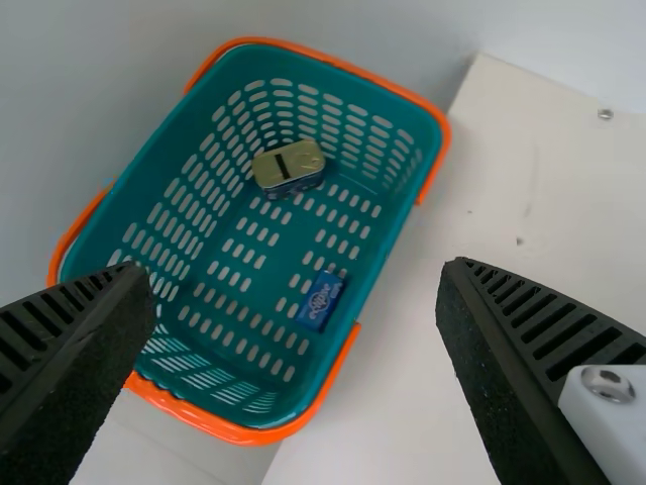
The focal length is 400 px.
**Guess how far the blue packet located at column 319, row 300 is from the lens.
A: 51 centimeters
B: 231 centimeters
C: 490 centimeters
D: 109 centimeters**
A

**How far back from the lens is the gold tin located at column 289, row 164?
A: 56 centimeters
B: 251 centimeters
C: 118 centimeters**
A

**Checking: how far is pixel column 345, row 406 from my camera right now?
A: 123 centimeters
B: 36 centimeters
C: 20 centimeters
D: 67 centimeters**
B

